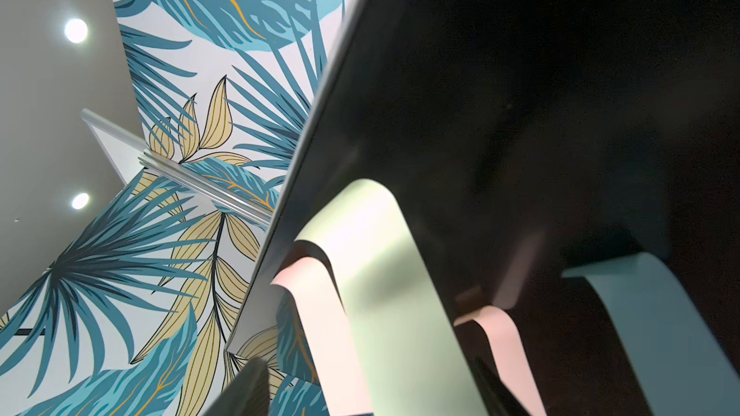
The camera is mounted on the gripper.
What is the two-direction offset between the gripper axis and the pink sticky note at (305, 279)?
Move 0.030 m to the left and 0.021 m down.
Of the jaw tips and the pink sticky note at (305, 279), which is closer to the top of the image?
The pink sticky note at (305, 279) is nearer the top of the image than the jaw tips.
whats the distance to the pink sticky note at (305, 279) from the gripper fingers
0.072 m from the fingertips.
